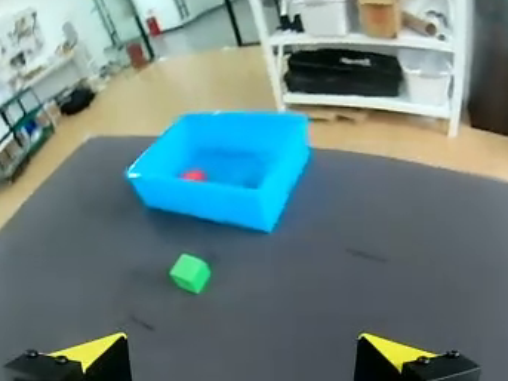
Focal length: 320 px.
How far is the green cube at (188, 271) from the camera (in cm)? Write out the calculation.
Physical size ≈ 4.1 cm
Edge pixels: (175, 265), (206, 281)
Size in the image = sqrt((206 - 175)^2 + (281 - 265)^2) = 35 px
Distance from the camera = focal length * physical size / size in the image = 320 * 4.1 / 35 = 37.5 cm
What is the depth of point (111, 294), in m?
0.381
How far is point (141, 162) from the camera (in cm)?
44.1
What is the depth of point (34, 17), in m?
2.864
